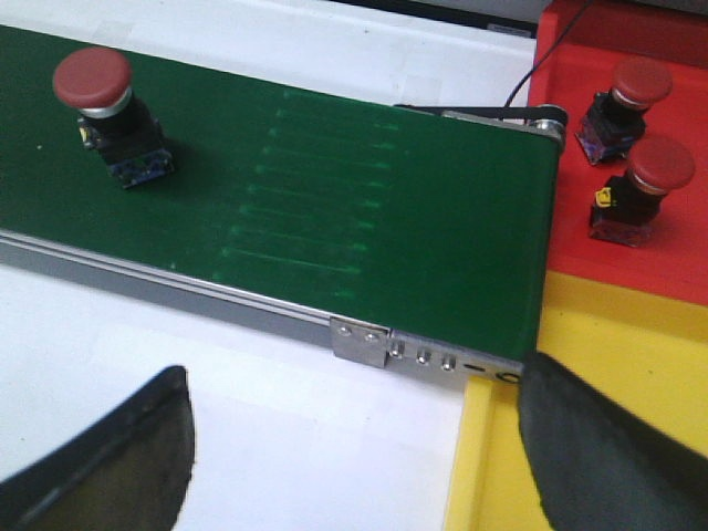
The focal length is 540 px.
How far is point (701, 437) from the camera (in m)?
0.331
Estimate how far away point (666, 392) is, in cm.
34.3
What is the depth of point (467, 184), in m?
0.334
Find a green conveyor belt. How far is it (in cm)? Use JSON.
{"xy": [399, 218], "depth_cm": 32.4}
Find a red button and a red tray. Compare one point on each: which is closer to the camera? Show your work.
Red button: pixel (92, 77), depth: about 28.2 cm
Red tray: pixel (615, 30), depth: about 45.8 cm
Depths: 28.2 < 45.8
Answer: red button
